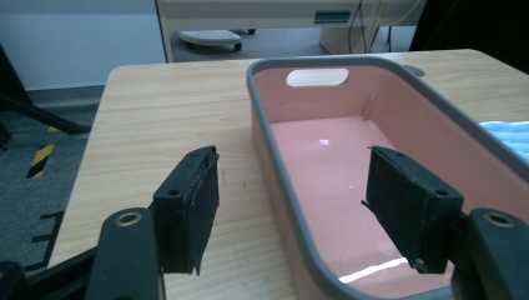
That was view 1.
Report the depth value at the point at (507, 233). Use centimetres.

About 5.7 cm from the camera.

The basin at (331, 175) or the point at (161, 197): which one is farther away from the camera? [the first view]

It would be the basin at (331, 175).

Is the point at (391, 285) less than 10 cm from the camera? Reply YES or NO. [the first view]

NO

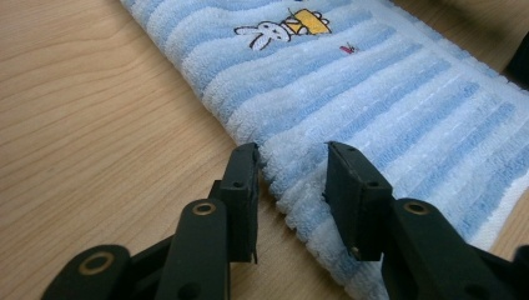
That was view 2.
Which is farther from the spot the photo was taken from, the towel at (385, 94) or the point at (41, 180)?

The towel at (385, 94) is further away.

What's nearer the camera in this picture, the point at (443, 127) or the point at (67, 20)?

The point at (443, 127) sits closer.

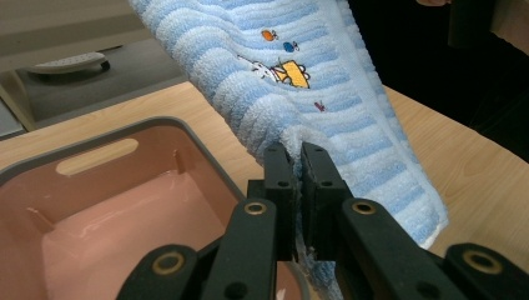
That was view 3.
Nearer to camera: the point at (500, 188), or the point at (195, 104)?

The nearer one is the point at (500, 188).

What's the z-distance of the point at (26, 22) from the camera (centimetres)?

Estimated at 102.9 cm.

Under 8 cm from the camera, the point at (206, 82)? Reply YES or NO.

NO

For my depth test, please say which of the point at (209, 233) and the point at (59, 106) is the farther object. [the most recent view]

It's the point at (59, 106).

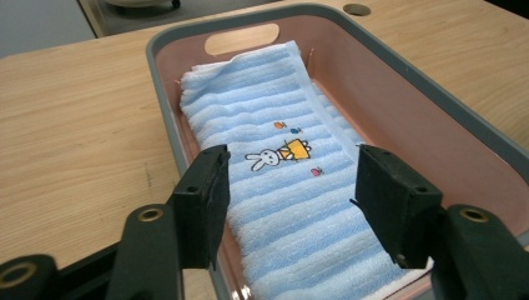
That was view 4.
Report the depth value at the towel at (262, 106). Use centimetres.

27.7 cm, roughly.

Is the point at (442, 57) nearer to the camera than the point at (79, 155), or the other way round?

The point at (79, 155) is closer.

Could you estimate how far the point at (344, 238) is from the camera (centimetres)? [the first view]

Looks like 24.8 cm.

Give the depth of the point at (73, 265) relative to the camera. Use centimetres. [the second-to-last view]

Somewhere near 27.5 cm.

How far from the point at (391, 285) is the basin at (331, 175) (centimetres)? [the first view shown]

Close to 12.2 cm.

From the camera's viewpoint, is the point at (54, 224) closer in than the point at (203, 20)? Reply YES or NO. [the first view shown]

YES

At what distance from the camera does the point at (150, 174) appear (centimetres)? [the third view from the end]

The depth is 11.4 cm.

